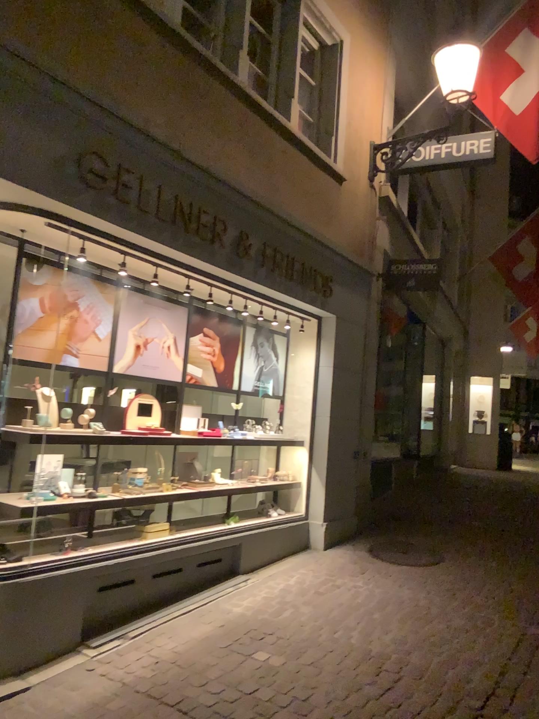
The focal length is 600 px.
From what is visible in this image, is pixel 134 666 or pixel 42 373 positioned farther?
pixel 42 373

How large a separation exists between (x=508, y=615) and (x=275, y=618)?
1673 mm

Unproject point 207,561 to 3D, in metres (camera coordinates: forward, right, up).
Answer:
(4.55, -0.46, -1.60)

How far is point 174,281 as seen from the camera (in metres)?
4.46

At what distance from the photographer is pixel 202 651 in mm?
3418

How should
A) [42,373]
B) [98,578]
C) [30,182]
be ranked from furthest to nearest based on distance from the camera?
1. [42,373]
2. [98,578]
3. [30,182]

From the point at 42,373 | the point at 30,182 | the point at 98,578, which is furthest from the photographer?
the point at 42,373

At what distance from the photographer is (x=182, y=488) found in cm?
461

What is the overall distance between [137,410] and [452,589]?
277 centimetres

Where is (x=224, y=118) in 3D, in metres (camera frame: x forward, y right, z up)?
(4.44, -0.33, 1.74)

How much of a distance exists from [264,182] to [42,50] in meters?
2.16

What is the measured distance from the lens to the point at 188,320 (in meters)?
4.92

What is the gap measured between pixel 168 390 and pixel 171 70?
2.31 metres

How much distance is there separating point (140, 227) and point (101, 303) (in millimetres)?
711

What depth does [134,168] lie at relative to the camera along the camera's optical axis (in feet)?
11.9

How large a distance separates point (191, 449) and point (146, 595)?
1.29 metres

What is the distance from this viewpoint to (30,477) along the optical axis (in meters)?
3.73

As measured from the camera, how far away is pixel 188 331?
4.90 m

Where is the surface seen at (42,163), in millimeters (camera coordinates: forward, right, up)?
(3078, -1165, 971)

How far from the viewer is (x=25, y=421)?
3615mm

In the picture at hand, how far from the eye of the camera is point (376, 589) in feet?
14.8

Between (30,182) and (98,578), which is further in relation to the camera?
(98,578)
